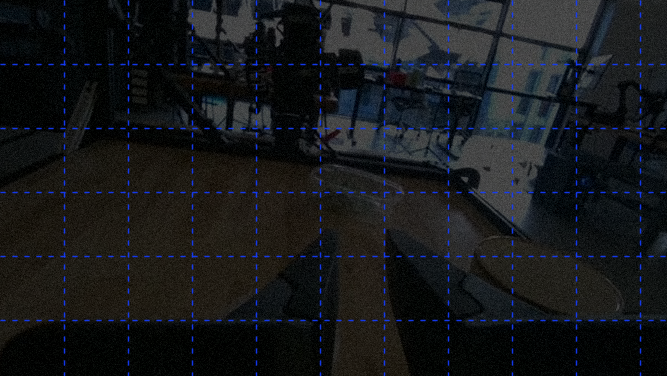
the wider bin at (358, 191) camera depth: 21 inches
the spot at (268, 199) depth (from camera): 22 inches
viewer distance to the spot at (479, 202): 26 inches
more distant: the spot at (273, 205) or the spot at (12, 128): The spot at (12, 128)
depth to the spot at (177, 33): 83 inches
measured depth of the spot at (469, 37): 169 inches
